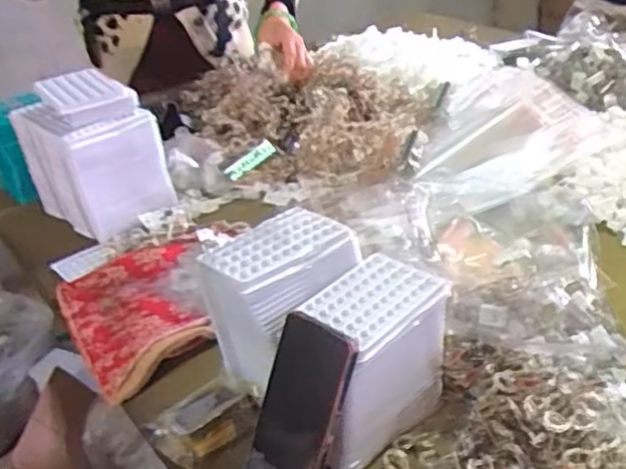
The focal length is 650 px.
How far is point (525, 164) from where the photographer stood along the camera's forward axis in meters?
0.903

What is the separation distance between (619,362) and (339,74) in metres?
0.745

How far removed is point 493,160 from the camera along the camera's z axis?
36.46 inches

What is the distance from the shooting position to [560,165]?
2.928ft

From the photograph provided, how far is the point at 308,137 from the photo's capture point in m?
1.063

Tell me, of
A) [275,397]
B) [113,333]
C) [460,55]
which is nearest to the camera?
[275,397]

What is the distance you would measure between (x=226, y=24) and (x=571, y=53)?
781 mm

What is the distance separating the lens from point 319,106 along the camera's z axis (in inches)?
41.99

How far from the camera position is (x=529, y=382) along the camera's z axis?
0.536m

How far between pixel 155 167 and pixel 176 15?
57.2cm

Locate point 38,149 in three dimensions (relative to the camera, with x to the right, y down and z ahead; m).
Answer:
(-0.372, -0.114, 0.956)

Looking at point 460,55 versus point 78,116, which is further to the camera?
point 460,55

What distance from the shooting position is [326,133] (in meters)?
1.037

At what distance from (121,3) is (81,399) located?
0.806m

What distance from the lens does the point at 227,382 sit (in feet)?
2.091

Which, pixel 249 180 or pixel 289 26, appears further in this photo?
pixel 289 26

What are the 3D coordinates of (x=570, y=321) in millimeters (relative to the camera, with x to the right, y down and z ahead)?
(248, 83, 602)

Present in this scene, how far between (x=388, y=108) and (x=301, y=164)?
7.87 inches

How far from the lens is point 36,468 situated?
126.9 centimetres

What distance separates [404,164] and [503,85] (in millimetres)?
235

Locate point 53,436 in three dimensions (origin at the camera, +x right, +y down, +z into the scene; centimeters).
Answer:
(-49.0, 38.8, 128.8)

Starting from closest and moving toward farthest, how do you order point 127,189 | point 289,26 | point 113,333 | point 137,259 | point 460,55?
1. point 113,333
2. point 137,259
3. point 127,189
4. point 289,26
5. point 460,55
